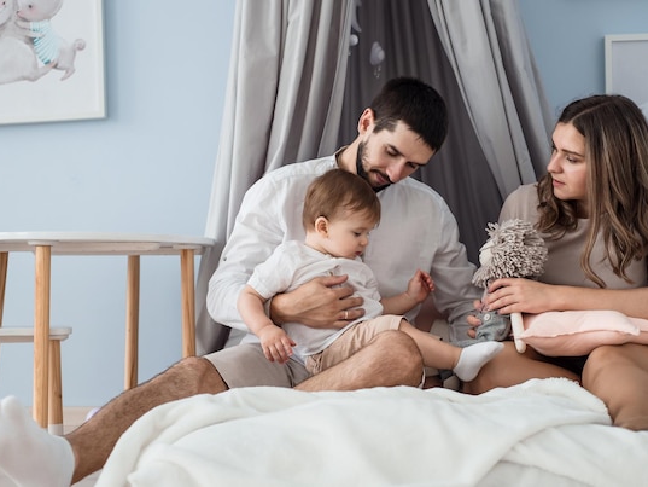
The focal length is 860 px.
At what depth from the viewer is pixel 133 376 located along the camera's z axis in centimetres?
273

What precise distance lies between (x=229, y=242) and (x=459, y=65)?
2.67ft

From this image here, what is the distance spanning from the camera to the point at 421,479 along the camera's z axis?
124cm

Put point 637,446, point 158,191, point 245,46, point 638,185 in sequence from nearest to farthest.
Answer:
point 637,446 < point 638,185 < point 245,46 < point 158,191

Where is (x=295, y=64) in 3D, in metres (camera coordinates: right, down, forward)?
(-0.08, -0.49, 2.37)

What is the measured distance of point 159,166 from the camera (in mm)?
3030

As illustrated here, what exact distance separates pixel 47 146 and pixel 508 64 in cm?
166

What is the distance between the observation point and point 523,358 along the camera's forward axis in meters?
1.92

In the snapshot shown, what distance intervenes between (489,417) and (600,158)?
3.06 feet

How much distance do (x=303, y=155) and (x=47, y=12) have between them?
1242 mm

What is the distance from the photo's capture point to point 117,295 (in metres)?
3.04

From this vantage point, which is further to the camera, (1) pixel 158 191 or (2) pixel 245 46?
(1) pixel 158 191

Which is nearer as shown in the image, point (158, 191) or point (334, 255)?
point (334, 255)

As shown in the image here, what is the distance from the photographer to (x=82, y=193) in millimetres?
3066

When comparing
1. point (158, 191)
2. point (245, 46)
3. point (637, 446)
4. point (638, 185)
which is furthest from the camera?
point (158, 191)

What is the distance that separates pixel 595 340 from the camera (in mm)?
1787

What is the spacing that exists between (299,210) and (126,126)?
106cm

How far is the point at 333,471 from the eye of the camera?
4.01ft

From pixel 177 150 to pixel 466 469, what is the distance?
2037 millimetres

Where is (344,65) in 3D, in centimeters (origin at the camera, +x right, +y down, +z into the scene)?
(6, -50, 242)

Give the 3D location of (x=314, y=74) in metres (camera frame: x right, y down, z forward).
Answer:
(-0.03, -0.47, 2.38)

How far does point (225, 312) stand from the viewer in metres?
2.14

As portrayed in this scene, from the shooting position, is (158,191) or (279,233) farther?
(158,191)
